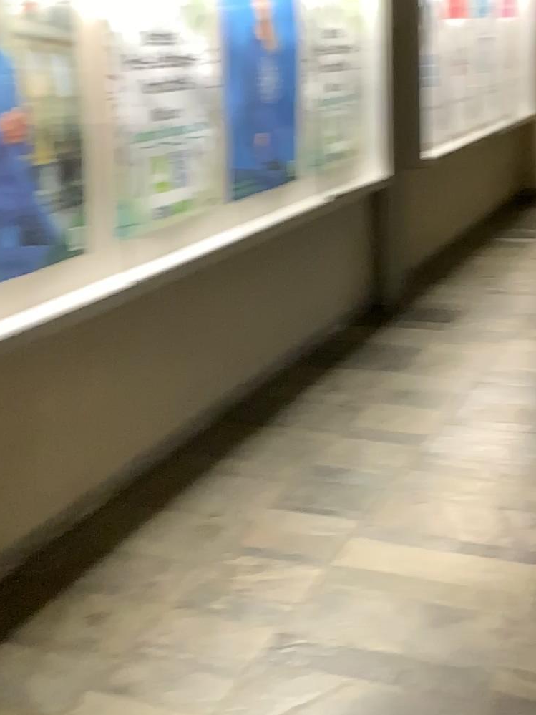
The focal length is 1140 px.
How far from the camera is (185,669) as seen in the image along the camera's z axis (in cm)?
296

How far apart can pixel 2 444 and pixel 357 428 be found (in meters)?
1.73

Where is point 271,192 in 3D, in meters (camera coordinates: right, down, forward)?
(0.01, -0.72, 4.95)

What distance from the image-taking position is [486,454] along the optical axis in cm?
430

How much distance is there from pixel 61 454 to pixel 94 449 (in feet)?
0.65

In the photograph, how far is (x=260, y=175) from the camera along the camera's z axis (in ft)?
15.9

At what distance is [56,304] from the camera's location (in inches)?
137

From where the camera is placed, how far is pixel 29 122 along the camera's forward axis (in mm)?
3265

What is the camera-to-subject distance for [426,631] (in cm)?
311

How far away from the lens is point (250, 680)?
2.91m

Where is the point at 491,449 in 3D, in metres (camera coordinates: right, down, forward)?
(0.84, 0.34, 4.35)

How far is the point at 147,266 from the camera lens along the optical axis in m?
3.97

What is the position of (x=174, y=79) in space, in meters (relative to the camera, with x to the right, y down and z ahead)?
(-0.34, -1.01, 4.05)

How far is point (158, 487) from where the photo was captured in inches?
163
